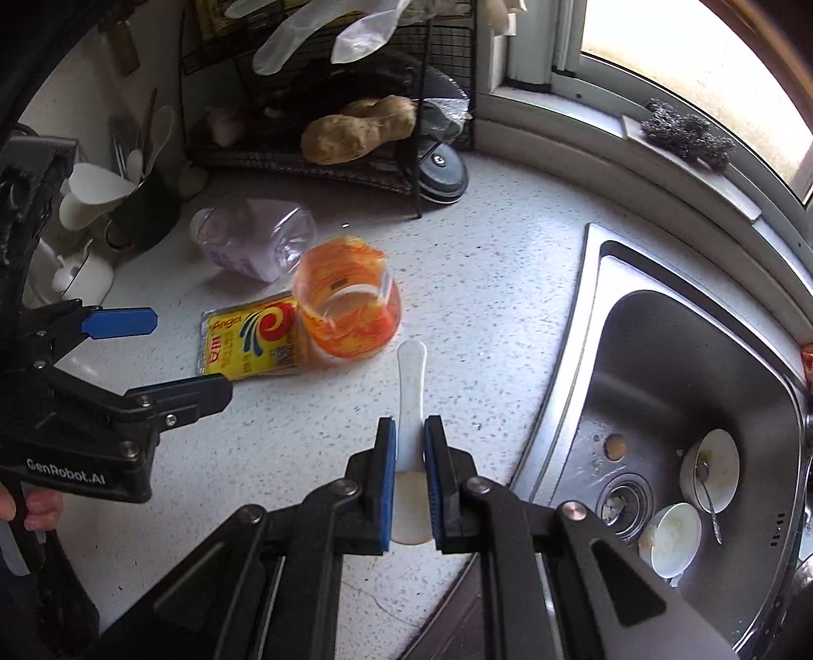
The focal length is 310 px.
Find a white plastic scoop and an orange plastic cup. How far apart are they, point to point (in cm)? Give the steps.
White plastic scoop: pixel (410, 502), depth ≈ 10.4 cm
Orange plastic cup: pixel (334, 275), depth ≈ 18.0 cm
Offset in the image plane ≈ 11.1 cm
Depth offset = 18.0 − 10.4 = 7.6 cm
Distance = √(offset in the image plane² + depth offset²) = √(11.1² + 7.6²) = 13.5 cm
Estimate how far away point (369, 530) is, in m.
0.066
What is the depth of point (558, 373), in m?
0.178
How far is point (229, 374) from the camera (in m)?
0.194
